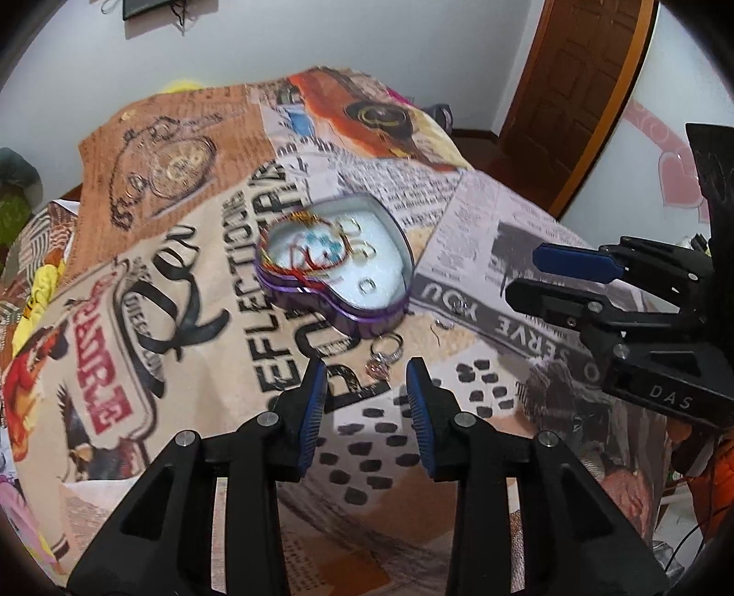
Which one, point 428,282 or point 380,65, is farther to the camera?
point 380,65

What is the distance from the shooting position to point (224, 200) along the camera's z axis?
0.766ft

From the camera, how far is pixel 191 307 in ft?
0.535

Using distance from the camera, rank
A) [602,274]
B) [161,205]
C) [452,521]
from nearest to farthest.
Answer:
[452,521], [602,274], [161,205]

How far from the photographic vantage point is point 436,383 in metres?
0.155

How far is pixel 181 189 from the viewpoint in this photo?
13.60 inches

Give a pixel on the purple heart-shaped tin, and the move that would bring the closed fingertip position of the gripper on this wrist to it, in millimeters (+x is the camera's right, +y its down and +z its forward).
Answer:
[337,271], offset (-18, -50, 42)

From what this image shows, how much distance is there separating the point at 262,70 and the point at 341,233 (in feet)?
4.281

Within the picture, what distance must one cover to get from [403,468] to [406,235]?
175 millimetres

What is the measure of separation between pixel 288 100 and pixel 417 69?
3.819ft

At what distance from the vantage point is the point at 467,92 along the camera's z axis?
1440mm

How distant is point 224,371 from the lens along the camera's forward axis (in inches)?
5.42

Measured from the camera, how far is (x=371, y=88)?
55.3 cm

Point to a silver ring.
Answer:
(385,353)

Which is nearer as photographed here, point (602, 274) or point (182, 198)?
point (602, 274)

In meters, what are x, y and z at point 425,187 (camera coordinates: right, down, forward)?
(0.058, -0.109, 0.266)

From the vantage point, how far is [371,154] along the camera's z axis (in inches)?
18.80

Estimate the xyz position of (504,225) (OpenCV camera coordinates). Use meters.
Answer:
(0.134, -0.069, 0.248)

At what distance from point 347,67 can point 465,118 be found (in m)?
1.003
